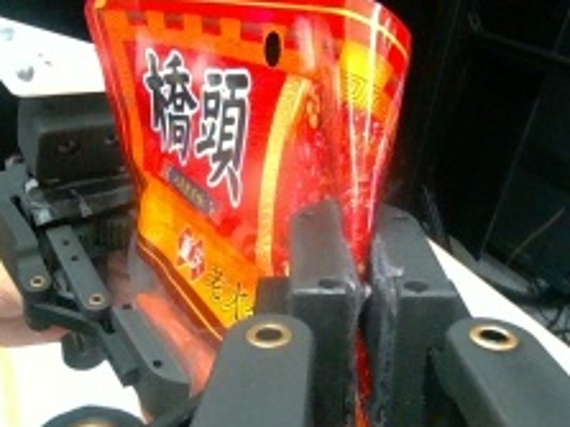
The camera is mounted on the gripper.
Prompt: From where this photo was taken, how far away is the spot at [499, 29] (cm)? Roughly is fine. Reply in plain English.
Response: The depth of the spot at [499, 29] is 153 cm.

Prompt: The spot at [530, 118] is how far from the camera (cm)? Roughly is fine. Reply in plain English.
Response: The picture puts the spot at [530, 118] at a depth of 156 cm.

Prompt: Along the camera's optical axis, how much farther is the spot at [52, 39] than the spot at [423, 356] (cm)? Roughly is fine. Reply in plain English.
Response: Relative to the spot at [423, 356], the spot at [52, 39] is further back by 15 cm.

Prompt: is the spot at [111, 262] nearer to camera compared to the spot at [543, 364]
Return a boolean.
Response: false

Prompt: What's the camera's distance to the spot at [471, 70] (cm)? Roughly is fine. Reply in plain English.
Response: The camera is separated from the spot at [471, 70] by 162 cm.

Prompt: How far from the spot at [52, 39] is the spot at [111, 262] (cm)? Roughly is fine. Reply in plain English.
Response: Measured point to point, the spot at [111, 262] and the spot at [52, 39] are 9 cm apart.

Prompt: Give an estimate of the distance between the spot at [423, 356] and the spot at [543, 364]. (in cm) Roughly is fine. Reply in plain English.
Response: The Euclidean distance from the spot at [423, 356] to the spot at [543, 364] measures 2 cm.

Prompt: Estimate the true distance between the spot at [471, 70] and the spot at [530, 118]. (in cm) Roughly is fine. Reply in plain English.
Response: Measured point to point, the spot at [471, 70] and the spot at [530, 118] are 22 cm apart.

